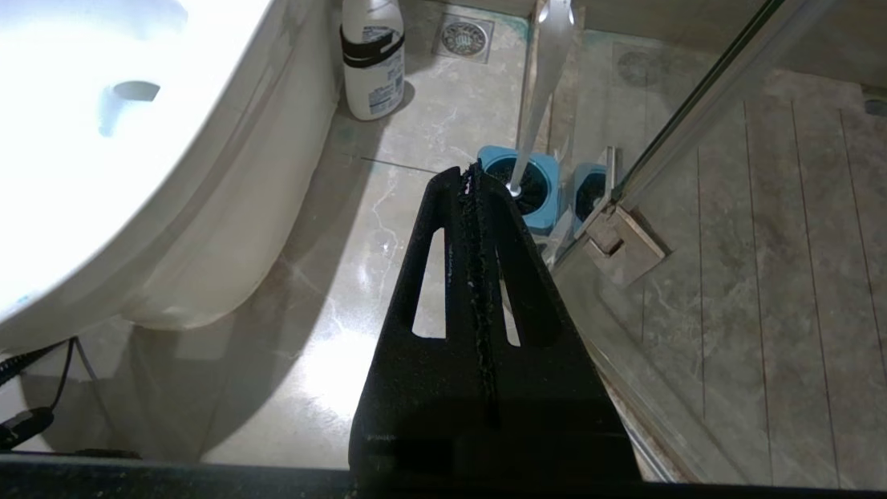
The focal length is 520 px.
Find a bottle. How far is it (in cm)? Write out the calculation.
Position in the image: (370, 14)
Edges: (342, 39), (403, 39)
Size in pixels = 403 - 342 = 61 px
Physical size ≈ 8.1 cm
Depth = focal length × physical size / size in pixels = 520 × 8.1 / 61 = 69.0 cm
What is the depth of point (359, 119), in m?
0.80
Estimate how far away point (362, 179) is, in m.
0.76
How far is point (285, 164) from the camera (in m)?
0.65
